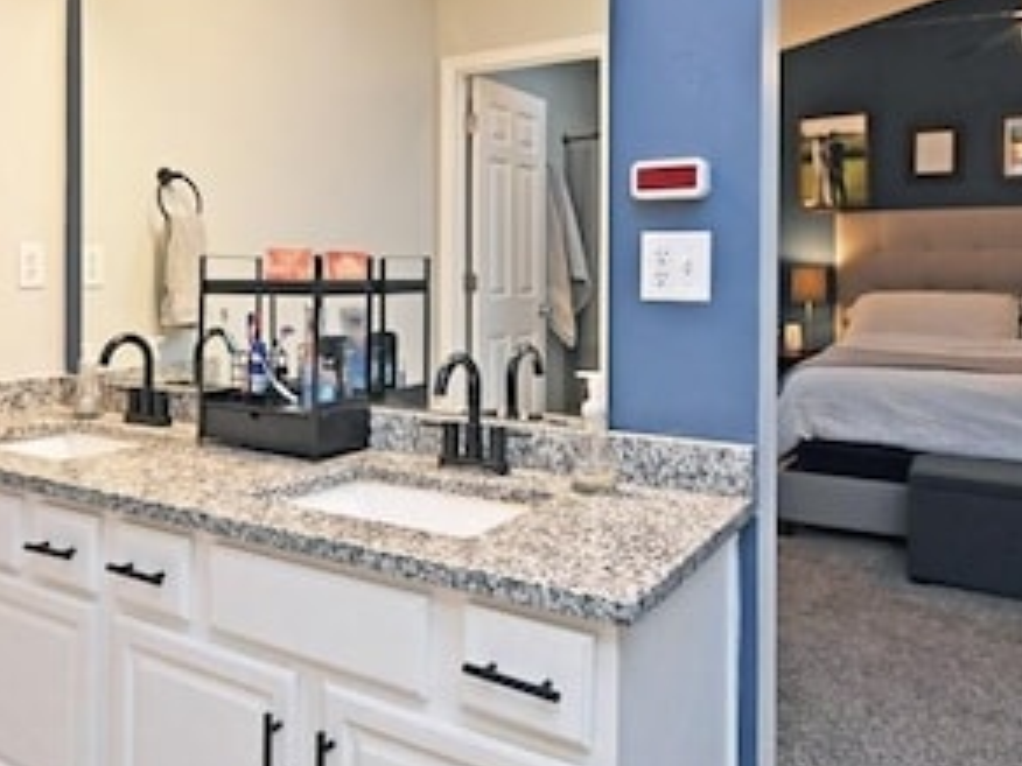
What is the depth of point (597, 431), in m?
1.655
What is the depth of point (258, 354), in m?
2.113
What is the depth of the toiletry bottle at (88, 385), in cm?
245.7
